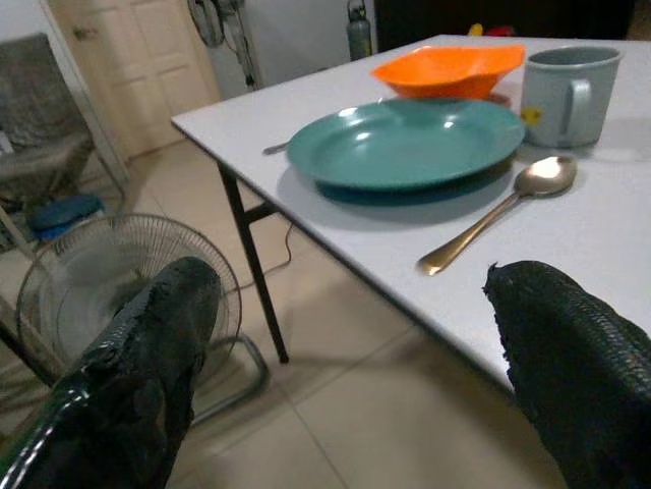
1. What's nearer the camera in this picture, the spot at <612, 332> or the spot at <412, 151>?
spot at <612, 332>
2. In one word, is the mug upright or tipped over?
Upright
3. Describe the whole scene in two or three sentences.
Two dark gripper fingers reach toward a white table holding a teal plate, an orange bowl, a grey mug and a metal spoon. Behind the table are a tiled floor, a fan with a round wire guard, a chair and a pale door.
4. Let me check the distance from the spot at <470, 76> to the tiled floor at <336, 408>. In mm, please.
789
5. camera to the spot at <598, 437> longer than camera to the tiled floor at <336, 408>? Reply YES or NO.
NO
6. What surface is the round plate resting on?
A white tabletop
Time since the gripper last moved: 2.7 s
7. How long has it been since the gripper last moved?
It has been 2.7 seconds since the gripper last moved.
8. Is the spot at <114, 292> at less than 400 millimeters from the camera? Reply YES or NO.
NO
